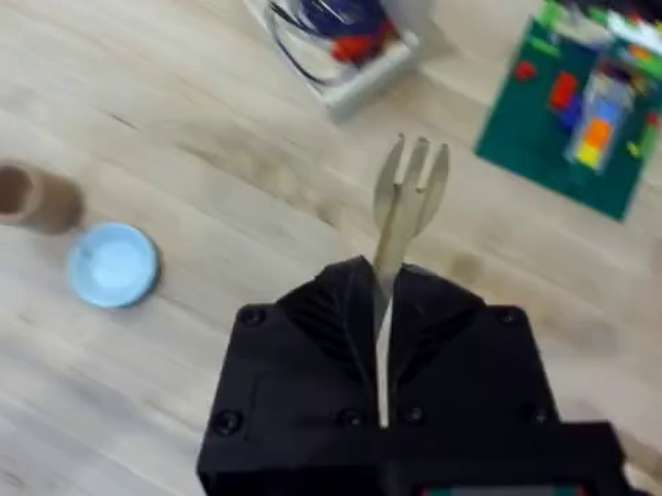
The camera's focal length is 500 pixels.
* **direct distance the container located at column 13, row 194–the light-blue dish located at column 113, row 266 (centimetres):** 10.9
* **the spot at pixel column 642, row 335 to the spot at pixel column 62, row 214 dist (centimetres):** 56.2
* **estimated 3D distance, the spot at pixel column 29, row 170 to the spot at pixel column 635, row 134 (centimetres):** 57.2
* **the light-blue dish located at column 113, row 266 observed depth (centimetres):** 49.9
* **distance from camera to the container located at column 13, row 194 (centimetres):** 49.2
